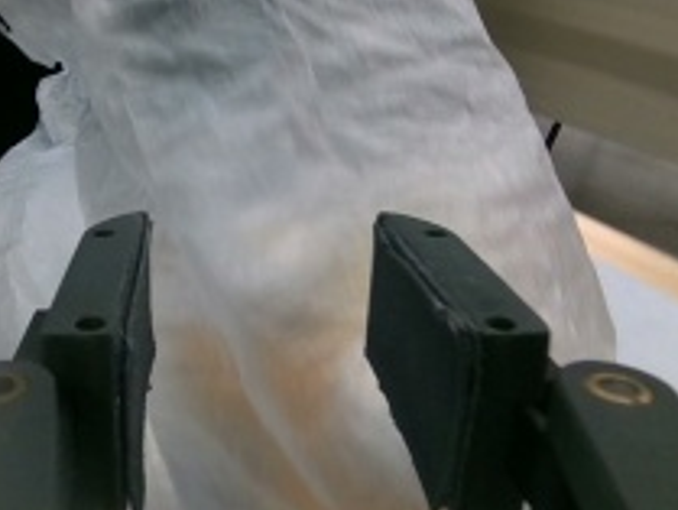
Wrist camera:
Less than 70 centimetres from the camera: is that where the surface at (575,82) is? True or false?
false

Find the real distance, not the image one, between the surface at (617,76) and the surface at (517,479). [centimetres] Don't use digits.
one hundred sixty-three centimetres

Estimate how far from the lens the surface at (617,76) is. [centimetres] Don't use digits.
one hundred fifty-seven centimetres

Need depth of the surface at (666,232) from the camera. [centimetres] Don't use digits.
one hundred eighty-six centimetres

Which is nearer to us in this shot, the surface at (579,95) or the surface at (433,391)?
the surface at (433,391)

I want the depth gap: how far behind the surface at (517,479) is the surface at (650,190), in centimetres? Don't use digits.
one hundred ninety-four centimetres

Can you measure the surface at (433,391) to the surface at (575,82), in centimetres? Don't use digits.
one hundred sixty-seven centimetres

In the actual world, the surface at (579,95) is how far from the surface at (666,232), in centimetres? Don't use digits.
forty-four centimetres

